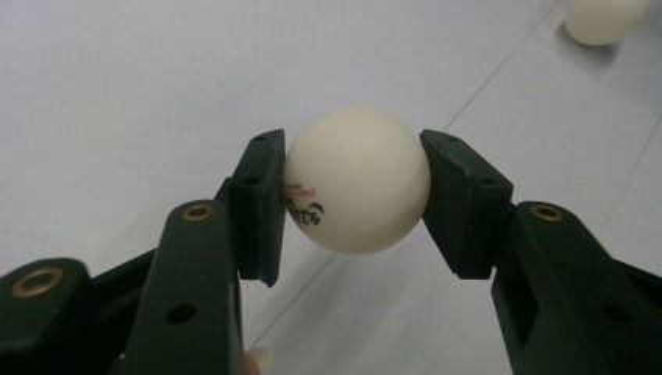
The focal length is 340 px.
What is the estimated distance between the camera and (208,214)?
77 millimetres

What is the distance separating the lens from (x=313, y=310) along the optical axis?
13.8cm

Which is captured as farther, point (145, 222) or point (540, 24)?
point (540, 24)

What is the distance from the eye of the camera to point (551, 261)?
2.46 inches

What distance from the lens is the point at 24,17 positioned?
0.190 metres

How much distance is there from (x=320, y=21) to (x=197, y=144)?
0.111 m

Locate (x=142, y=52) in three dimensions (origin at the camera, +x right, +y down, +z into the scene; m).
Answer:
(-0.104, -0.075, 0.187)

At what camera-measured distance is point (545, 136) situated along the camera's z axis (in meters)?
0.188

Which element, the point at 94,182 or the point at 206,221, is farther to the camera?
the point at 94,182

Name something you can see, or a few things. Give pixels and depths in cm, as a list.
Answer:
- white ping-pong ball (356,182): 9.5 cm

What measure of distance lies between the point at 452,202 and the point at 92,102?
0.179 meters

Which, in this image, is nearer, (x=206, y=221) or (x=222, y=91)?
(x=206, y=221)

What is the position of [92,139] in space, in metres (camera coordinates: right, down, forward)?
(-0.114, -0.023, 0.161)

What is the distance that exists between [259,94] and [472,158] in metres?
0.124

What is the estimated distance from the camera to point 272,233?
0.087 m

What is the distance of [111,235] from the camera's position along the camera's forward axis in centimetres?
14.3

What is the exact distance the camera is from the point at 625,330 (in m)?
0.050

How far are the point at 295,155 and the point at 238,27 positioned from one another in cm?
13.8
